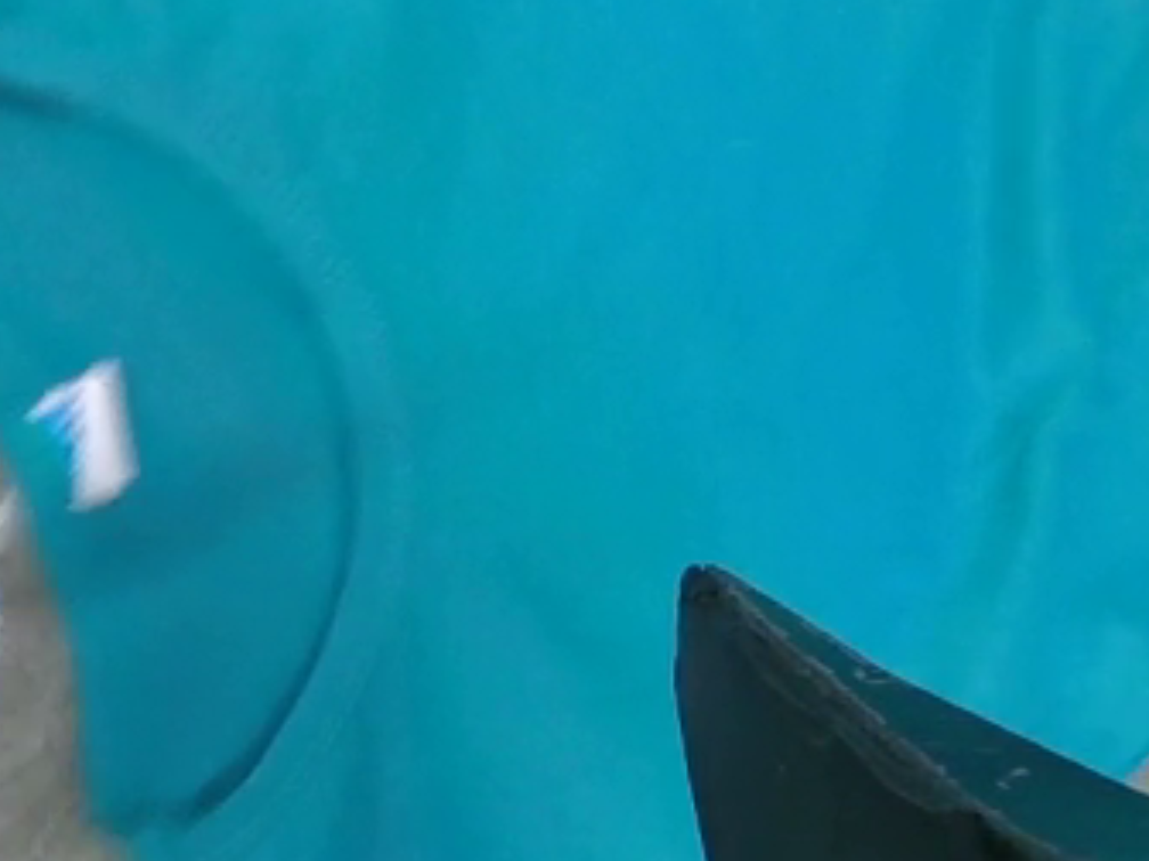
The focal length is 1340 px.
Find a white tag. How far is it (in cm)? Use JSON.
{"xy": [87, 408], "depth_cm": 29.2}
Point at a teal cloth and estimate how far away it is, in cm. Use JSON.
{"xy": [808, 97], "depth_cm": 37.7}
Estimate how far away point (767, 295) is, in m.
0.367
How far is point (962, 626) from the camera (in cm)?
38.3
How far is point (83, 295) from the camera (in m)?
0.294
